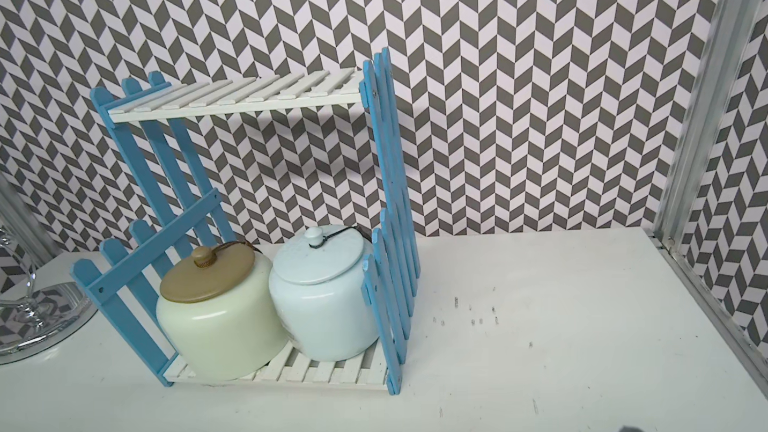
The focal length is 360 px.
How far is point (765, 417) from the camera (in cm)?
35.4
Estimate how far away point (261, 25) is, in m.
0.494
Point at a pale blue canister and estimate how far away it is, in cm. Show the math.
Position in the image: (322, 309)
Edges: (317, 226), (327, 360)
Size in the image = √((327 − 317)² + (360 − 226)²) = 134 px
True size ≈ 14.0 cm
Distance from the camera = focal length × true size / size in the image = 360 × 14.0 / 134 = 37.6 cm
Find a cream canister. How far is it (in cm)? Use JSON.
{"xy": [219, 327], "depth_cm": 38.0}
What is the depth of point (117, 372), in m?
0.453
